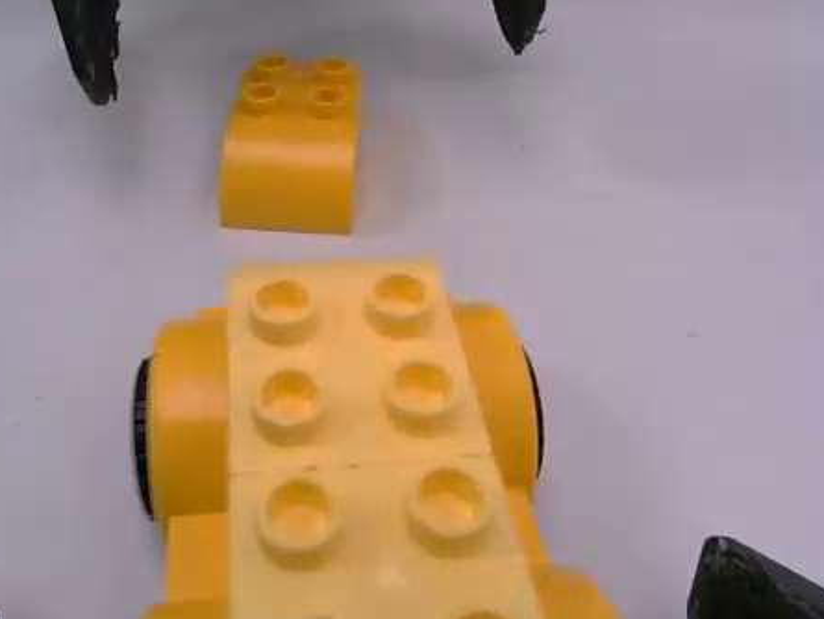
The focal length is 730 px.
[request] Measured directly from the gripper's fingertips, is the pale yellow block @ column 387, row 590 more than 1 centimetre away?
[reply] yes
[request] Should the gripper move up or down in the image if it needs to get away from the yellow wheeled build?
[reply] down
